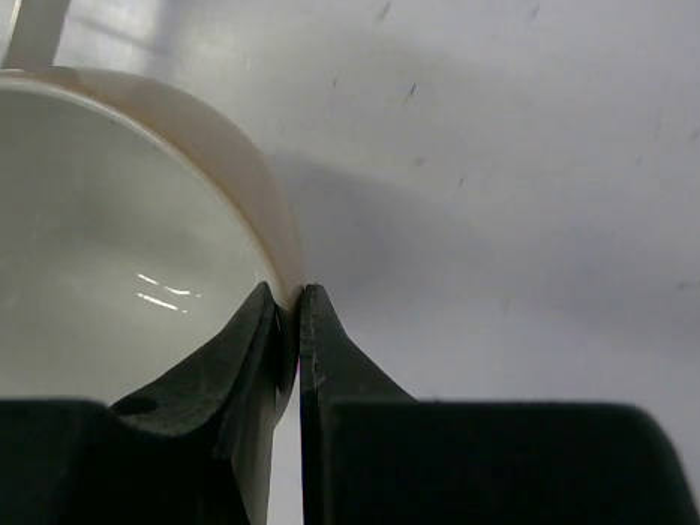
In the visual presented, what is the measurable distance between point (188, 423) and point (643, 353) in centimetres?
24.7

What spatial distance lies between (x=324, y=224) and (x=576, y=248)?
107 millimetres

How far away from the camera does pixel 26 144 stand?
15.0 cm

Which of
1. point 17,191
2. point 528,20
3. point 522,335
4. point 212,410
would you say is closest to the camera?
point 212,410

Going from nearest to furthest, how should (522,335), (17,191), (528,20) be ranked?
(17,191) < (528,20) < (522,335)

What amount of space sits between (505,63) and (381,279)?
103 mm

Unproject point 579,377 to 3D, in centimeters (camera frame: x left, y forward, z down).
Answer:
(-10.0, 26.8, 5.0)

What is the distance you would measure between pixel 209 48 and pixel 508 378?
0.631 feet

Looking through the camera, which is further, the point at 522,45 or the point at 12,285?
the point at 522,45

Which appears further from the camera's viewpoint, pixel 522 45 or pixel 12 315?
pixel 522 45

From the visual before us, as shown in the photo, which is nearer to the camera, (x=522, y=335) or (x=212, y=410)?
(x=212, y=410)

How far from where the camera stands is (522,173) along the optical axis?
0.248 m

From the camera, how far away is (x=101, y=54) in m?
0.237

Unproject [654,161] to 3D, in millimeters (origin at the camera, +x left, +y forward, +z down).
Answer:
(-125, 247, -42)

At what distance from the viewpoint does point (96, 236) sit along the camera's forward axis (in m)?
0.179

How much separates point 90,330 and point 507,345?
0.172m

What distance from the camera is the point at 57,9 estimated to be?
23.1 cm

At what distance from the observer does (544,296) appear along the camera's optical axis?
0.260 metres

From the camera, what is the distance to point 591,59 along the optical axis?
0.781ft

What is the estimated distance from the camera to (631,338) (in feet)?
0.866

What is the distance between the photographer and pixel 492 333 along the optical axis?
0.264m

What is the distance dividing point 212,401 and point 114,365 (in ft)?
0.382

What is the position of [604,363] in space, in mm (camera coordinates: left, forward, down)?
(-111, 267, 44)
